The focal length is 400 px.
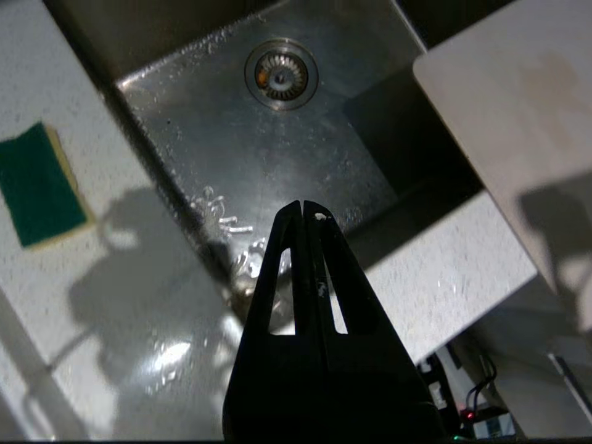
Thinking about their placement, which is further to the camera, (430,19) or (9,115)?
(430,19)

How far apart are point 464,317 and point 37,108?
0.457m

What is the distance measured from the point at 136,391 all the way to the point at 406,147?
0.528m

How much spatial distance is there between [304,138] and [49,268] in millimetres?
418

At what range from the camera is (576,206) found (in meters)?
0.452

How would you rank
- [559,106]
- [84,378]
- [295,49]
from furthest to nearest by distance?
1. [295,49]
2. [559,106]
3. [84,378]

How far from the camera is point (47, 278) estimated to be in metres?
0.332

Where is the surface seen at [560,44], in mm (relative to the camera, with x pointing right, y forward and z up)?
(308, 488, 208)

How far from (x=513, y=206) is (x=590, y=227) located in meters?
0.094

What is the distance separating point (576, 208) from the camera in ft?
1.483

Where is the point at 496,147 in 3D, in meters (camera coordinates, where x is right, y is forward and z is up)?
(0.213, 0.440, 0.080)

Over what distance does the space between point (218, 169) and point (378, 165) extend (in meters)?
0.255

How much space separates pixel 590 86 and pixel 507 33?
11.6cm

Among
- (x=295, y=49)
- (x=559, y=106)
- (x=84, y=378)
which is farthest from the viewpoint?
(x=295, y=49)

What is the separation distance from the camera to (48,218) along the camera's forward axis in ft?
1.097

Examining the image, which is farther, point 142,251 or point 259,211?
point 259,211

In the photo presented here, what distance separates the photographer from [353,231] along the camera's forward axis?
2.019 feet

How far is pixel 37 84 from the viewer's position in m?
0.363

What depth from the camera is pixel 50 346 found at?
0.324 m

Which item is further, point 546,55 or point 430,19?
point 430,19

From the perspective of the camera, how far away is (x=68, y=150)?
13.87 inches

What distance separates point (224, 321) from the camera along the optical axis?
0.359 metres

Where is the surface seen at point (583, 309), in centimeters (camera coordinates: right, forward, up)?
(30.3, 43.8, -9.3)
